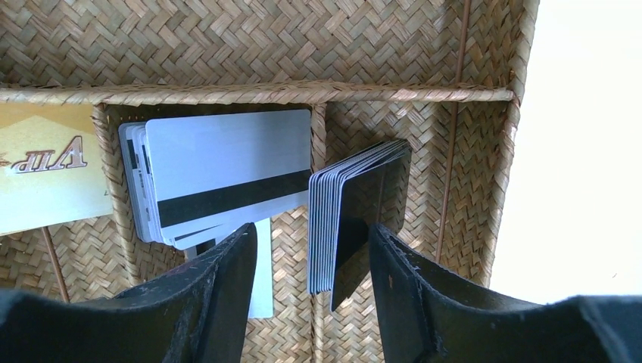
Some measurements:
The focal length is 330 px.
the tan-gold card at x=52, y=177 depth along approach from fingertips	2.7 centimetres
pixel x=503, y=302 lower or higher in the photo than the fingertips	Lower
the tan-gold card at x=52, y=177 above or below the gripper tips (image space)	Above
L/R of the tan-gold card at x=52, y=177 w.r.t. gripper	Left
